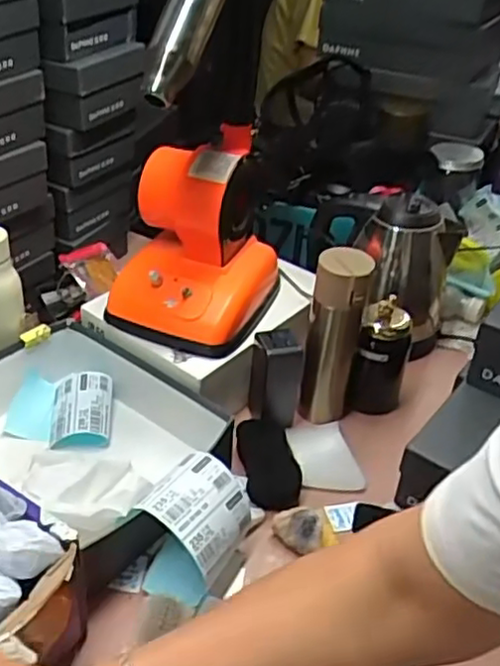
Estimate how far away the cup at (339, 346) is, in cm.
85.8
